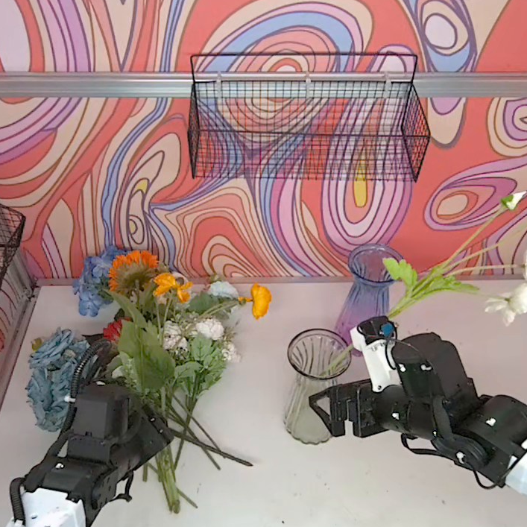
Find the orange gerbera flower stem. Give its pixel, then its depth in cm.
(127, 270), 99.4 cm
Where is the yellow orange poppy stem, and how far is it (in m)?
(260, 297), 1.049 m
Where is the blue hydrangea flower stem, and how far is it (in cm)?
(91, 286), 112.6 cm
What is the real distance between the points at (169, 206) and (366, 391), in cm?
65.2
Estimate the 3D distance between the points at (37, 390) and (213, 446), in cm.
30.2
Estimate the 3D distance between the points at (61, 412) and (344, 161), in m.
0.70
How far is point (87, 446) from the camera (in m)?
0.64
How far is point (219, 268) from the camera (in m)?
1.26
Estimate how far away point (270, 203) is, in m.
1.14
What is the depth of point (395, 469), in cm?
93.8
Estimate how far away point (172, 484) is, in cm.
91.2
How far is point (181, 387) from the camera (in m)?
1.01
